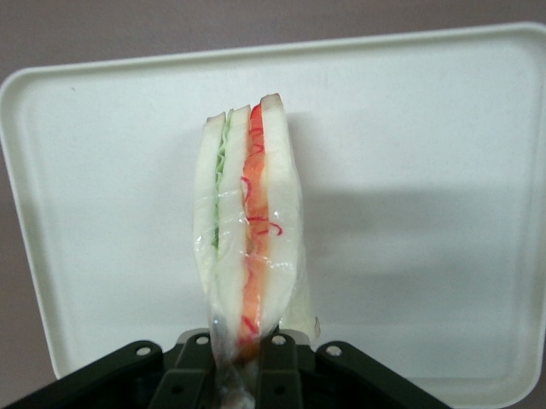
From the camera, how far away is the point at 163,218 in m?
0.25

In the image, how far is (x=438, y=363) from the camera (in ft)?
0.83

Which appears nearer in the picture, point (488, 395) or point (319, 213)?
point (319, 213)

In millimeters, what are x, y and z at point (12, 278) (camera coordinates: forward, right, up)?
(273, -218, -58)

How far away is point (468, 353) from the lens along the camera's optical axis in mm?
250

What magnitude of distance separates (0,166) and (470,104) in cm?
34.2

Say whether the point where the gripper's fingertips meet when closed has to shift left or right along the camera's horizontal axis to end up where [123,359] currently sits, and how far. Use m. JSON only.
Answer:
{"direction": "left", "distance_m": 0.037}

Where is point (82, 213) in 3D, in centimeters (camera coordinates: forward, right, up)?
(25.2, -14.8, -0.3)

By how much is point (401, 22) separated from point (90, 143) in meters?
0.23

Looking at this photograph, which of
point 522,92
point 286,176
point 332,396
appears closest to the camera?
point 332,396

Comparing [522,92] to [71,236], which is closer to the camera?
[522,92]

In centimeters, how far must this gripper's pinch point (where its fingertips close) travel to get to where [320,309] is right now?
10.1

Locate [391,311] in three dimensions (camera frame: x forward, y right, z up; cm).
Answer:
(24.8, 8.7, -7.7)

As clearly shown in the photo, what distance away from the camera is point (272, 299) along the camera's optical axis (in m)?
0.12

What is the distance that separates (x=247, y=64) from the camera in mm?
220

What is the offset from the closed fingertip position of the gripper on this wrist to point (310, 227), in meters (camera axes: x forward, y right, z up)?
(0.074, 0.037, 0.039)

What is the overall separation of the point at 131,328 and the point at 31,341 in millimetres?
96

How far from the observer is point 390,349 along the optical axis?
25.4cm

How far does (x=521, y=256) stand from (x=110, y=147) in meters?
0.30

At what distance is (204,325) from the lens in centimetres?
26.2

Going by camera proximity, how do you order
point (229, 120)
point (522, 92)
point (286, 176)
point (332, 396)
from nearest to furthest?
point (332, 396) → point (286, 176) → point (229, 120) → point (522, 92)

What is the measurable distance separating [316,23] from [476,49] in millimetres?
102

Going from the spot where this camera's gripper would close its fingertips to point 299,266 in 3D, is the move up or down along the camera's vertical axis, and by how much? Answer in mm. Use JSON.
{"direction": "up", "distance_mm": 29}

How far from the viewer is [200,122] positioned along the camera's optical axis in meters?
0.23

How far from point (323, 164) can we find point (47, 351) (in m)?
0.28

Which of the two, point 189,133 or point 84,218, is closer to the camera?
point 189,133

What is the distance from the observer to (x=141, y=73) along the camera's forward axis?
22.7 cm
